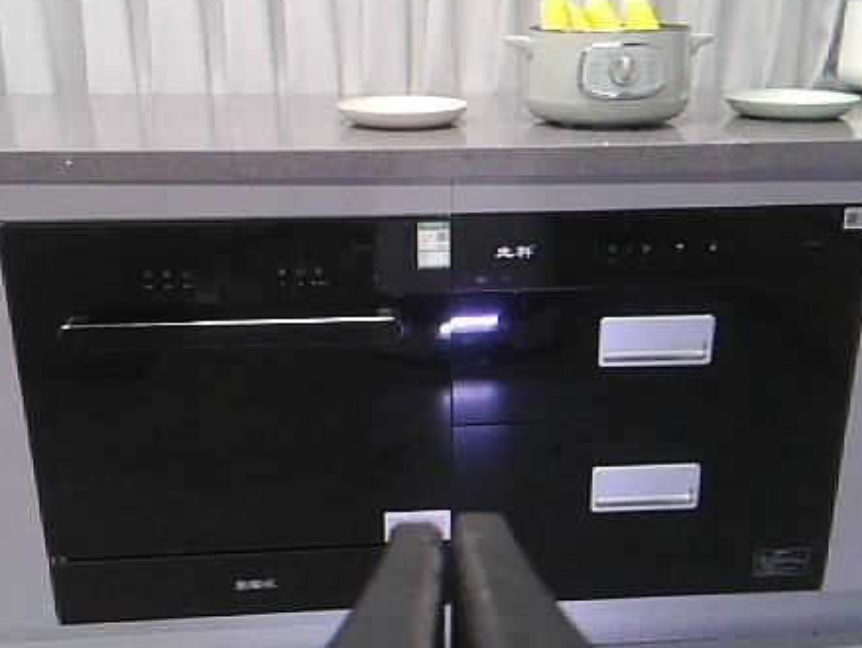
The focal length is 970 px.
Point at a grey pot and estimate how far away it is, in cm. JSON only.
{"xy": [605, 83], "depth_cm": 133.5}
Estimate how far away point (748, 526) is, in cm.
150.8
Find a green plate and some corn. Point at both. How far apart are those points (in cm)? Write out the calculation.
Green plate: pixel (792, 101), depth ≈ 155.5 cm
Corn: pixel (603, 2), depth ≈ 150.3 cm
Gap in the image plane ≈ 33.7 cm
Depth gap = 155.5 − 150.3 = 5.2 cm
Straight-line distance = √(gap in the image plane² + depth gap²) = √(33.7² + 5.2²) = 34.1 cm
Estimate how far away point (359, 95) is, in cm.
184.8
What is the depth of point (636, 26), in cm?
146.3
